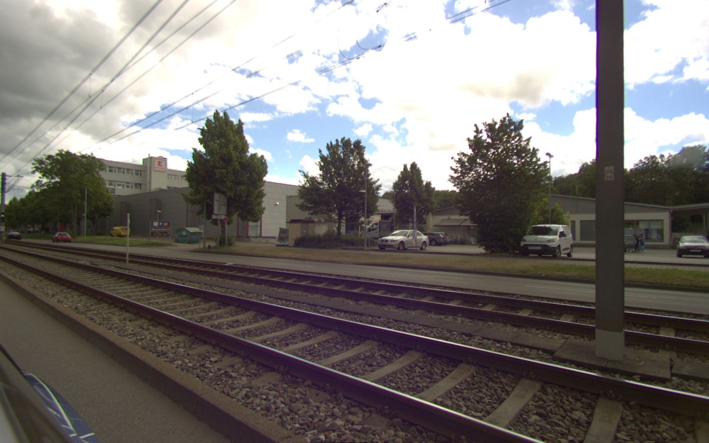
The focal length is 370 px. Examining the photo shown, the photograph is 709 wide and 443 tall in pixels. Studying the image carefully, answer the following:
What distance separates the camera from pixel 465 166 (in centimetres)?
2181

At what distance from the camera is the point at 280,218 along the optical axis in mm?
62011

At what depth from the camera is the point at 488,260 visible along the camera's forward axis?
1745 centimetres

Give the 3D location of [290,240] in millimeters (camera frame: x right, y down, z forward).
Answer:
(-5579, 1869, 35314)

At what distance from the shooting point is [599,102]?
402 centimetres

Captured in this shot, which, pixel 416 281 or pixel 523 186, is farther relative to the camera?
pixel 523 186

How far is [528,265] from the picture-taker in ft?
50.1

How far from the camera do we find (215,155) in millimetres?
29842

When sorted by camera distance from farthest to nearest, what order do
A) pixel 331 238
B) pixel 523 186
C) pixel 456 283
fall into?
pixel 331 238 → pixel 523 186 → pixel 456 283

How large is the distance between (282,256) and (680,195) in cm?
8607

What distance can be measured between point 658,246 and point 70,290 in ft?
158

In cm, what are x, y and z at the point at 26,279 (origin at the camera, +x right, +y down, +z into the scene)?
(-912, 164, 1043)

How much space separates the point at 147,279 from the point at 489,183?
17.6m

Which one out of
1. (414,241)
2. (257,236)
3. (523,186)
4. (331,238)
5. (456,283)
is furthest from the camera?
(257,236)

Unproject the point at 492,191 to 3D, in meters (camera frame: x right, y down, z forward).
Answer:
(8.33, -1.60, 21.37)

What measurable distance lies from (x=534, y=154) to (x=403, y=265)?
10.7 m

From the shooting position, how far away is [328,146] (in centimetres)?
3028

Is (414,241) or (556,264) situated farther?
(414,241)

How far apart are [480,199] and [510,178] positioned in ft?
8.68

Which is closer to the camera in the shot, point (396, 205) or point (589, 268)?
point (589, 268)

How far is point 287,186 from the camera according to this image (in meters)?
63.3

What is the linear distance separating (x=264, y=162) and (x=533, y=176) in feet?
73.4

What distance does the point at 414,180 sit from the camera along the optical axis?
44.9m
